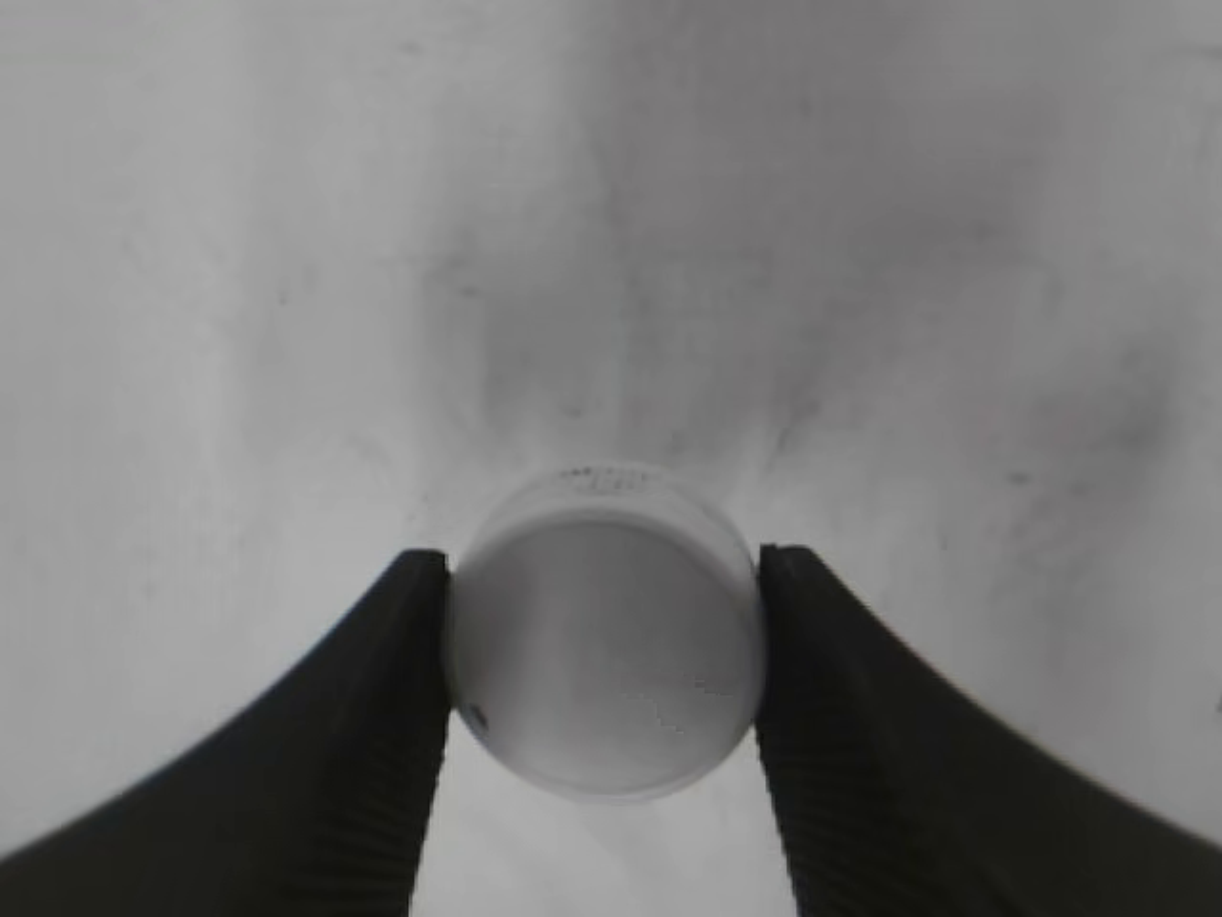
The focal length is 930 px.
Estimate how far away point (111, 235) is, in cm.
13.6
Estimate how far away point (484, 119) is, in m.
0.130
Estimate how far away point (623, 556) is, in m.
0.110
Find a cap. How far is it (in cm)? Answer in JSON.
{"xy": [604, 627], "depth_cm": 11.2}
